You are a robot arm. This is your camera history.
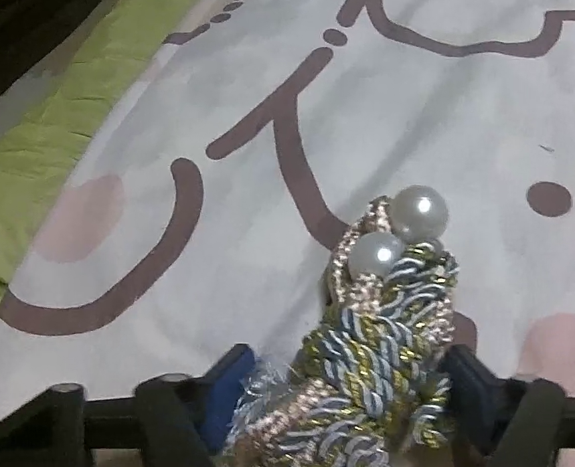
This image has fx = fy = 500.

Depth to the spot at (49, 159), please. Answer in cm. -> 47.2
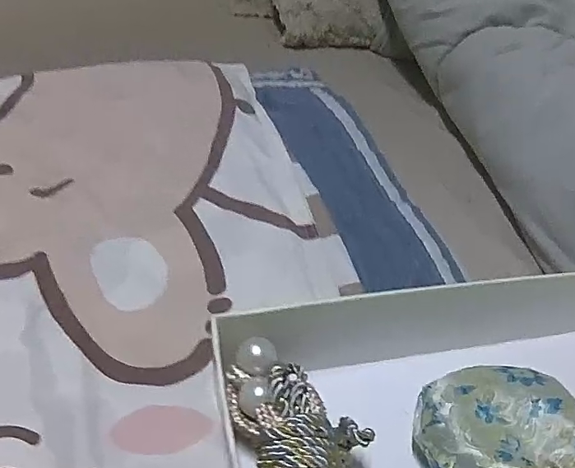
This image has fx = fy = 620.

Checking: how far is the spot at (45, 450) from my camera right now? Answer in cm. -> 26.6
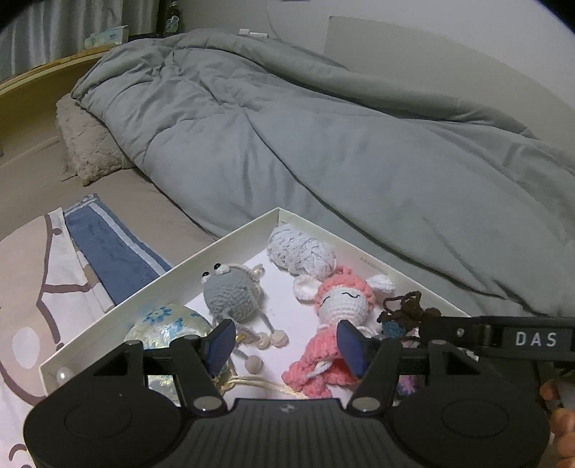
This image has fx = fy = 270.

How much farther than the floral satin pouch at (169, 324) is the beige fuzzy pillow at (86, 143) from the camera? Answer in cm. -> 24.6
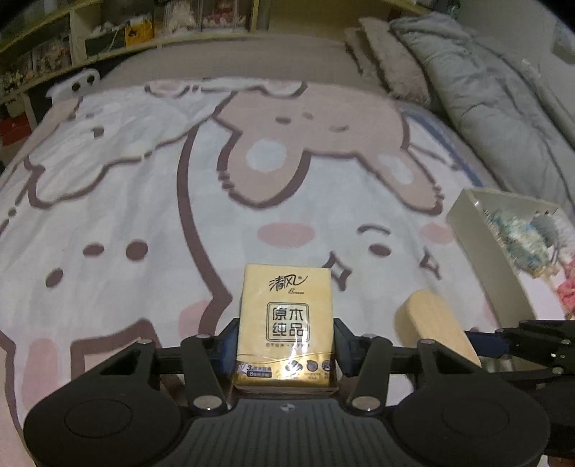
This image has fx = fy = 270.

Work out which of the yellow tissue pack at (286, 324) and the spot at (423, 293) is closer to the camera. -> yellow tissue pack at (286, 324)
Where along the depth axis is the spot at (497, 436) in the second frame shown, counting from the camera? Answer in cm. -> 26.0
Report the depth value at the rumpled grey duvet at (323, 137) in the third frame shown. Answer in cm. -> 31.8
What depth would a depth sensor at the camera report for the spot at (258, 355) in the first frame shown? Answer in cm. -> 16.3
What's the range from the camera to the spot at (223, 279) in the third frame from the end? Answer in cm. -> 36.4
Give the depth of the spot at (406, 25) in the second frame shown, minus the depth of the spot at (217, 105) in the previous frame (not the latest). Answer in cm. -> 17.0
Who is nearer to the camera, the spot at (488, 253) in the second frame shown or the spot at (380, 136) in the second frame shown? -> spot at (488, 253) in the second frame shown
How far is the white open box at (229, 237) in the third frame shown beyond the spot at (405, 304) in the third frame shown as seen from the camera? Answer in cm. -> 5.7
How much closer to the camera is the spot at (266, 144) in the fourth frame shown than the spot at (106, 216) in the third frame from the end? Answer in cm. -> 9.6
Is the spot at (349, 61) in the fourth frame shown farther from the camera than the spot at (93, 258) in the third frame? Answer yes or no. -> yes
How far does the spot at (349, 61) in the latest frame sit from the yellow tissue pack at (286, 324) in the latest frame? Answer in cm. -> 93.0
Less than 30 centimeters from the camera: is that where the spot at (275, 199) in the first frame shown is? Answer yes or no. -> yes
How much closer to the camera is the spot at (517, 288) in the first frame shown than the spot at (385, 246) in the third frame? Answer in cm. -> 11.1
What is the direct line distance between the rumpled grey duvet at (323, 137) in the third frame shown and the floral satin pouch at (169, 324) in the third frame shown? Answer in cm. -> 28.3
